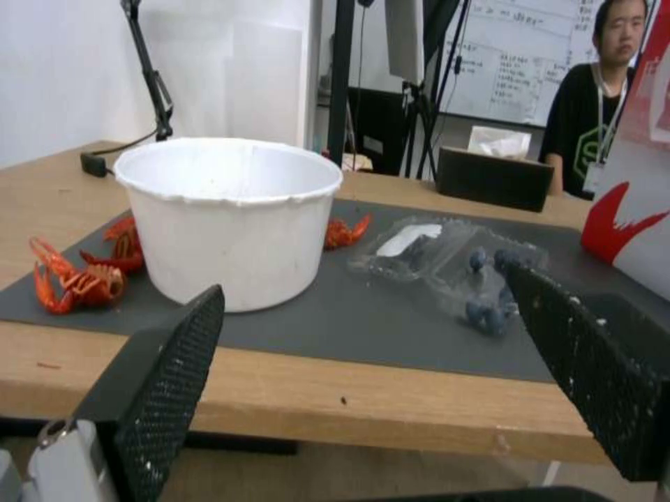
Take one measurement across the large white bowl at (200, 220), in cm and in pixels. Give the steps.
True size: about 17.8 cm
Endpoints: (132, 211), (324, 237)
Size in the image = sqrt((324 - 132)^2 + (237 - 211)^2) = 194 px
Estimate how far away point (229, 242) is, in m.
0.286
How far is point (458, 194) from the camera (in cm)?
76.2
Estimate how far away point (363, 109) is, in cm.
268.8
